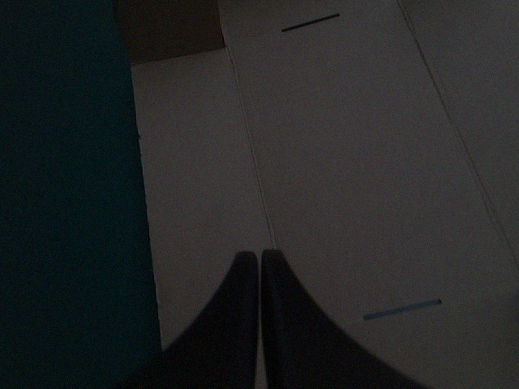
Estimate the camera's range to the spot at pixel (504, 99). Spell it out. thirteen inches
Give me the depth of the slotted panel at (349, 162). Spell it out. thirteen inches
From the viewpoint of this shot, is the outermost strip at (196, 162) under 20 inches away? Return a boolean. true
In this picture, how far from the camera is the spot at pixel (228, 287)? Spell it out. four inches
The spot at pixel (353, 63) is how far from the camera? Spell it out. fourteen inches
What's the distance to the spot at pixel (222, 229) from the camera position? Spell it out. thirteen inches
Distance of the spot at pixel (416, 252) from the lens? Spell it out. twelve inches
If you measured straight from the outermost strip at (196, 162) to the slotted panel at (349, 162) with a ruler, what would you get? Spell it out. five inches
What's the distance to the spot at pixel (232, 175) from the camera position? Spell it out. fourteen inches
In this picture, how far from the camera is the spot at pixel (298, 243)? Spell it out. thirteen inches
